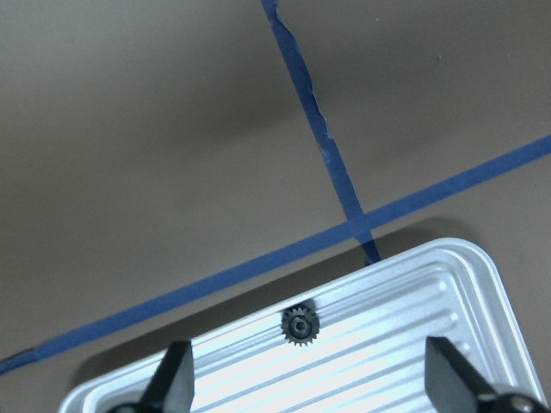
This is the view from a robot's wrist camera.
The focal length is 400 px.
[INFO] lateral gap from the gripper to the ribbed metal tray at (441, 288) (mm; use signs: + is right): +81
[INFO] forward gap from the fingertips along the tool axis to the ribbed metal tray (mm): 69
